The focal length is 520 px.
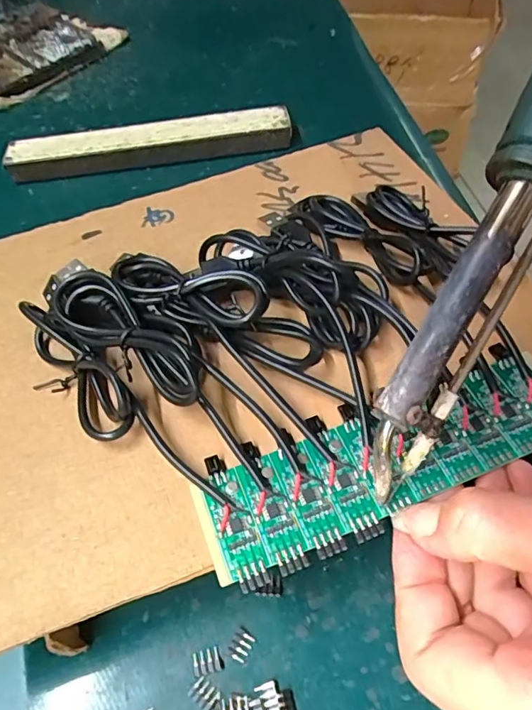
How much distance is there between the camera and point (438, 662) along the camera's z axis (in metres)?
0.142

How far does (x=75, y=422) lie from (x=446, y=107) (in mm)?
1196

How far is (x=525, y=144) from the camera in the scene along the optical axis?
15.4 cm

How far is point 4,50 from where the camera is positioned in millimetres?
478

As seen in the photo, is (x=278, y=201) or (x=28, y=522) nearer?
(x=28, y=522)

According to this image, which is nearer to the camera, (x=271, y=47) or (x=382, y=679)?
(x=382, y=679)

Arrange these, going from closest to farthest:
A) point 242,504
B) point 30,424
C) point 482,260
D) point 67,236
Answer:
point 482,260 < point 242,504 < point 30,424 < point 67,236

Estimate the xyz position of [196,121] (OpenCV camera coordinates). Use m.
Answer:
(-0.049, -0.165, 0.373)

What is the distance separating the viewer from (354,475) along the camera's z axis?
183 millimetres

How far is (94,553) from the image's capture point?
0.177 m

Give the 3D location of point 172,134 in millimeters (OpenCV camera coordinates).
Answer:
(-65, -154, 369)

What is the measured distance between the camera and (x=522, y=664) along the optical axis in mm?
129

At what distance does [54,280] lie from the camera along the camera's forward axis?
239 mm

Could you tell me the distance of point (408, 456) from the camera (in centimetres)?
17.5

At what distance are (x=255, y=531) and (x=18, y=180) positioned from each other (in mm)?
323

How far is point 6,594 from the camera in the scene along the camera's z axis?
17.2 cm

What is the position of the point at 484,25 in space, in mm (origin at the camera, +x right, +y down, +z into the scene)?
(437, -659, 1053)

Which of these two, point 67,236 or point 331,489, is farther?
point 67,236

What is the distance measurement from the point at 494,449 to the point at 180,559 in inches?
4.55

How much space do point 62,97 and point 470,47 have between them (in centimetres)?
95.5

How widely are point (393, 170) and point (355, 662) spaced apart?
0.243m

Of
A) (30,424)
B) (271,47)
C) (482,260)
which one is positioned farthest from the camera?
(271,47)

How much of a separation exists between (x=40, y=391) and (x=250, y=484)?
10.0 cm
